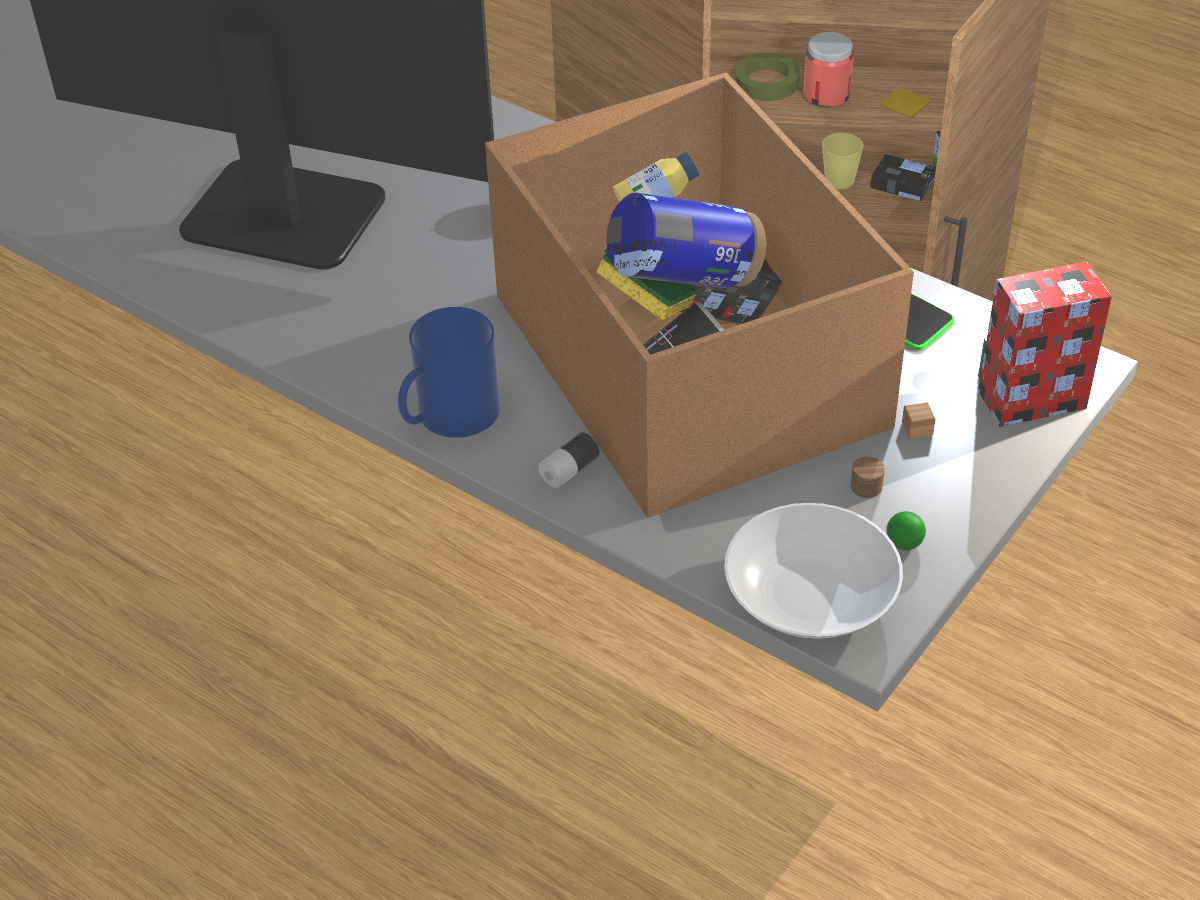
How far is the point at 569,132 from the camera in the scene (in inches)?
82.31

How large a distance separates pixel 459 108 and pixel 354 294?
26.3cm

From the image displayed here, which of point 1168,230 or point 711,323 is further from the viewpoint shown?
point 1168,230

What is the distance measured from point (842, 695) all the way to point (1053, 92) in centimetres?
166.7

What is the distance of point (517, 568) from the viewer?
3.002 m

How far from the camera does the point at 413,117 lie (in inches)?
84.58

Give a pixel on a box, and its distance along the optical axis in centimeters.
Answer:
(1043, 343), 196.4 centimeters

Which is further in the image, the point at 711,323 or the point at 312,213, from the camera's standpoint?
the point at 312,213

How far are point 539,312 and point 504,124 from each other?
476 millimetres

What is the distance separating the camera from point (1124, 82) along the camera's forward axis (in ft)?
12.877

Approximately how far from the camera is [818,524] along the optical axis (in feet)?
6.269

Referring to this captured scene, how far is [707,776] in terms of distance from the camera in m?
2.710

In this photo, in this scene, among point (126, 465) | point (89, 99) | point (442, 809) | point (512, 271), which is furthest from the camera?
point (126, 465)

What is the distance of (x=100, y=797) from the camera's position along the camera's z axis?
2707 mm

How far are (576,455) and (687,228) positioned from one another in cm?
26.7

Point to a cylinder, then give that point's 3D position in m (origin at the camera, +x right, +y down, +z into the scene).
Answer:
(867, 477), at (0.278, 0.029, 1.948)

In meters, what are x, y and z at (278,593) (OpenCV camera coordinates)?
(-0.511, 0.228, 2.976)

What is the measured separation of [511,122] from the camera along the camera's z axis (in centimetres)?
246.2

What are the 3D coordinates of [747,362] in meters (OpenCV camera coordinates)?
(0.147, -0.087, 1.864)
